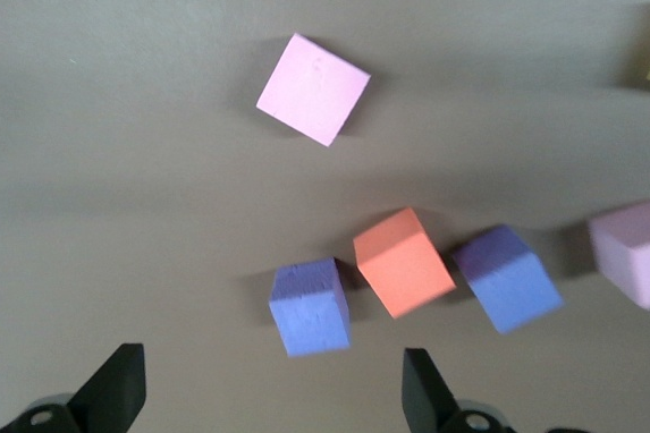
Before I do anything, I need to know how wide the pink block seen at (312, 92) is. Measure in m. Use a full sentence. In reality, the pink block seen at (312, 92) is 0.063 metres wide.
Before I do anything, I need to know how wide the orange block seen at (401, 262) is. Measure in m. Use a full sentence. In reality, the orange block seen at (401, 262) is 0.063 metres wide.
So how far away from us is the purple block seen at (310, 307) in this picture (m)? Use a full sentence. The camera sees the purple block seen at (310, 307) at a depth of 0.386 metres.
What's the distance between the pink block seen at (312, 92) and the orange block seen at (401, 262) (m)? Use a full sentence. The 3D distance between the pink block seen at (312, 92) and the orange block seen at (401, 262) comes to 0.159 metres.
Say the depth of the orange block seen at (401, 262). Measure in m. Use a full sentence. The camera's distance to the orange block seen at (401, 262) comes out to 0.371 metres.
